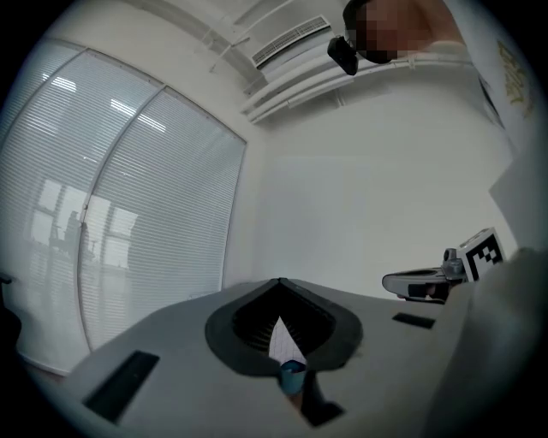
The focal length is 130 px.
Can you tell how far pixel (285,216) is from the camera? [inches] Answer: 45.3 in
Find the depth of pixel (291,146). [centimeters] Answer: 134.5 cm
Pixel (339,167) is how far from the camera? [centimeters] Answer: 95.5 cm
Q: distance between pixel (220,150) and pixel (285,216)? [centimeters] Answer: 87.3 cm
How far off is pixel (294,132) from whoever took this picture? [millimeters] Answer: 1378 mm
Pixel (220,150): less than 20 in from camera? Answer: nope
